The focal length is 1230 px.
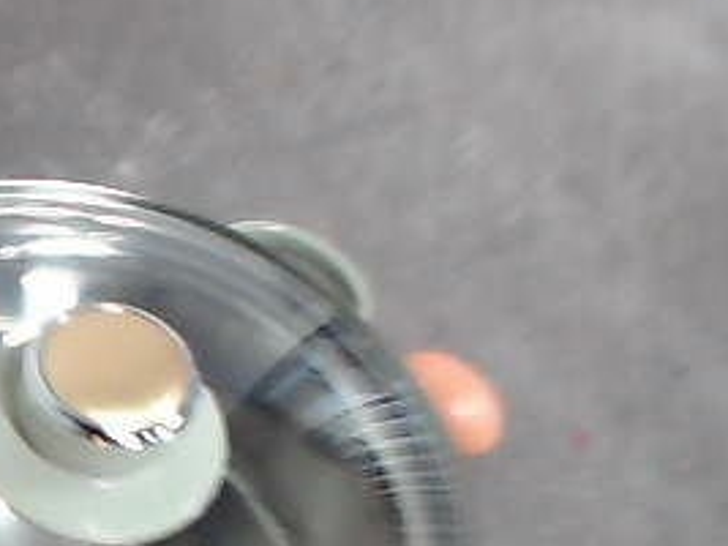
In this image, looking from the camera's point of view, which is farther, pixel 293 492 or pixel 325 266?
pixel 325 266

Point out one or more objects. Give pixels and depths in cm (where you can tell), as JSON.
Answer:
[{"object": "egg", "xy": [462, 402]}, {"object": "knob", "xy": [104, 419], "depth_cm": 29.8}]

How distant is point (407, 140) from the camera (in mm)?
727

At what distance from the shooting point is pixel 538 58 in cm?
82.7

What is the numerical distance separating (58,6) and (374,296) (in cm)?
25.1

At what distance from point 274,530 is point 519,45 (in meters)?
0.475

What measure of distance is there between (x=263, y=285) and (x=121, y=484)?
5.22 inches

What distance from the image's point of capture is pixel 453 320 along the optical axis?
639 millimetres

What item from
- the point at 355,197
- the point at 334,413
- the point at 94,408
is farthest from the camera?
the point at 355,197

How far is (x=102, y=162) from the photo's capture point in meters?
0.632

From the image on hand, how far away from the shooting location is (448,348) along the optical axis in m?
0.624

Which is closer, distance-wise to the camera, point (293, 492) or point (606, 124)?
point (293, 492)

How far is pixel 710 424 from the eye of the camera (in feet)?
2.125

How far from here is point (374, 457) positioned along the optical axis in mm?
404

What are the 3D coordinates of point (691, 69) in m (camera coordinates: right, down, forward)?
(0.220, -0.135, 0.876)

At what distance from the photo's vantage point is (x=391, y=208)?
68.1cm

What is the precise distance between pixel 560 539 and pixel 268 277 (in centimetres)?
22.3

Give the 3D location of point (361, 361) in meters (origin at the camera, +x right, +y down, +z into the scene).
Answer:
(-0.001, 0.030, 0.415)
